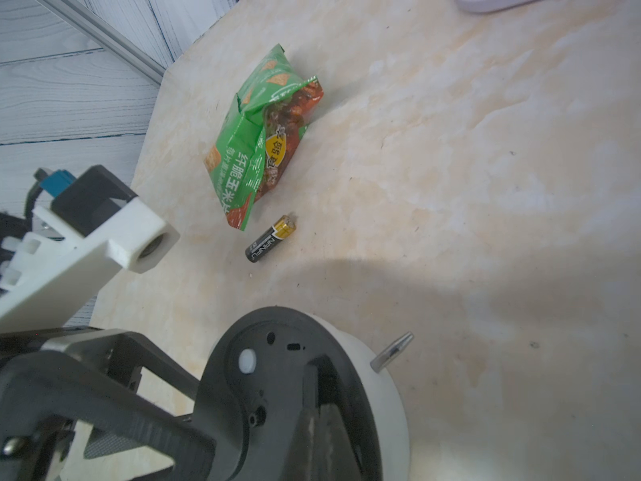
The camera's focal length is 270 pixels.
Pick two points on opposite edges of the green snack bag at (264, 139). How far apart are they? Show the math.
Actual span ≈ 5.7 cm
Opposite edges: (225, 120), (293, 154)
Span in the image = √((293 − 225)² + (154 − 120)²) = 76 px
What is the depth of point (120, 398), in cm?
10.0
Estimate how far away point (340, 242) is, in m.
0.18
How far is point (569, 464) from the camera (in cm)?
9.8
